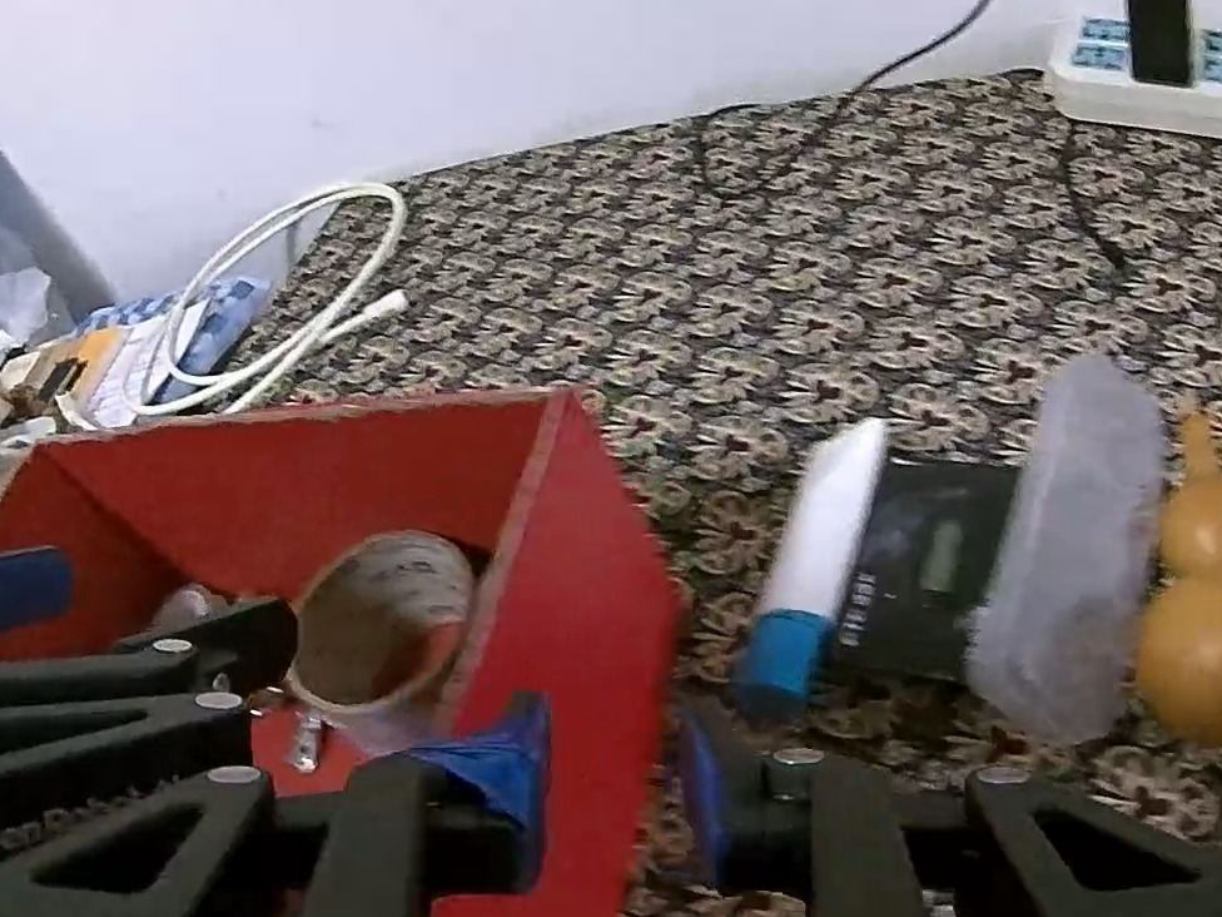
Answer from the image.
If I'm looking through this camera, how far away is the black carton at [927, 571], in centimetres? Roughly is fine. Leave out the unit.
31
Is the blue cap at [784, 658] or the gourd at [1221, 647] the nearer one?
gourd
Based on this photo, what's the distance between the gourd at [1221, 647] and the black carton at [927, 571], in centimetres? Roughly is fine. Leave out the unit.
11
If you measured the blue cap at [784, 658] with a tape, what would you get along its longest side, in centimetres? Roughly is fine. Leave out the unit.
4
